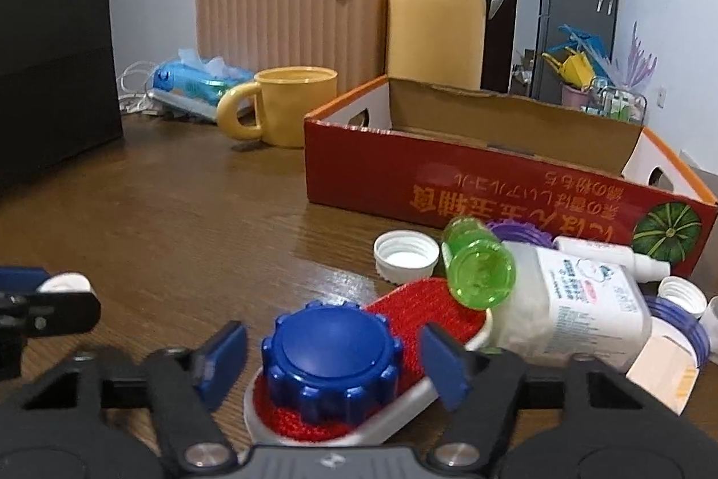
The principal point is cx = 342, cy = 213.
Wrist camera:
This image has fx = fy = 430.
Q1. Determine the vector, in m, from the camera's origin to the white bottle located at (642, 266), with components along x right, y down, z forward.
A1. (0.210, 0.025, 0.235)

